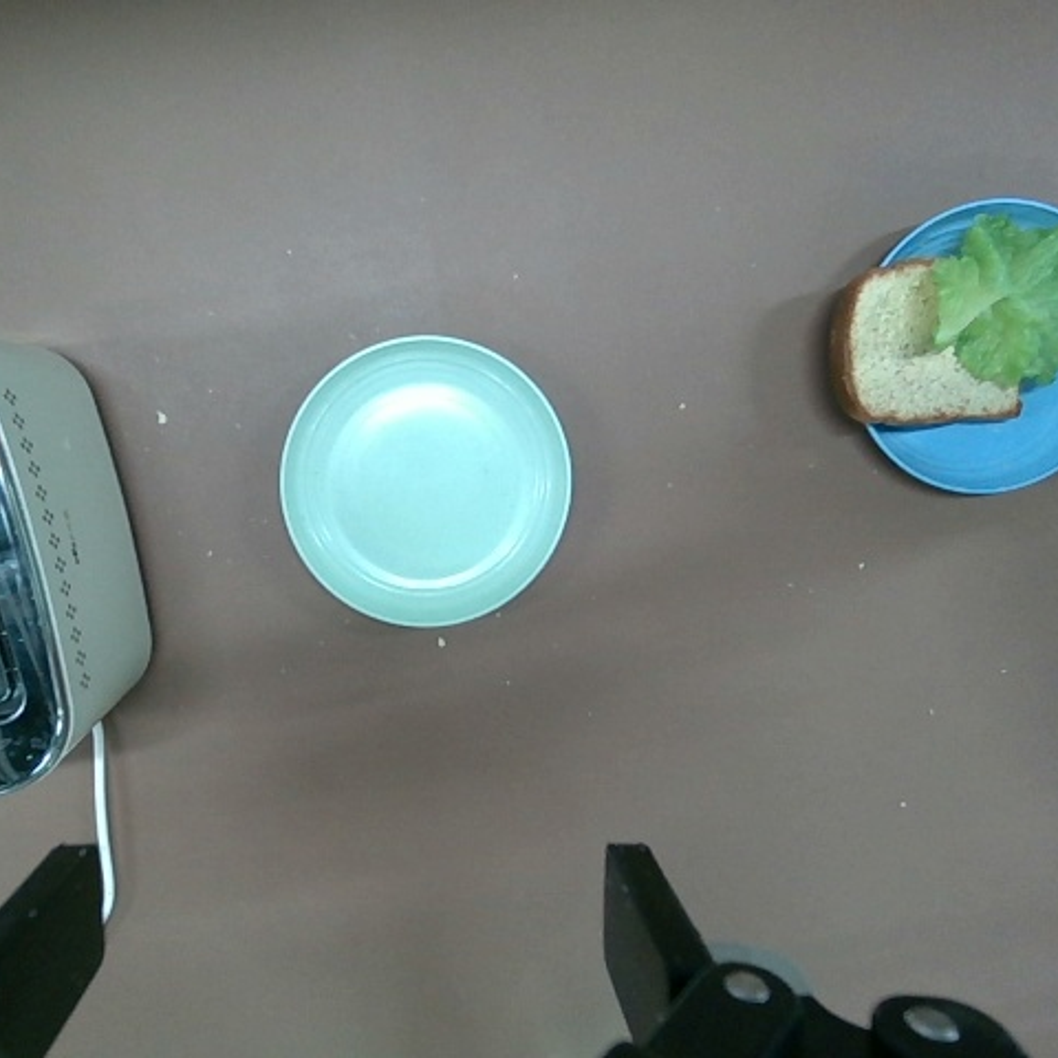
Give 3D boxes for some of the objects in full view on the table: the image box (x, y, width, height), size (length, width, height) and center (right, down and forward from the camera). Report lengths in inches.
blue plate: [280, 335, 291, 291], [7.7, 7.6, 0.8], [-2.8, -1.2, 23.4] in

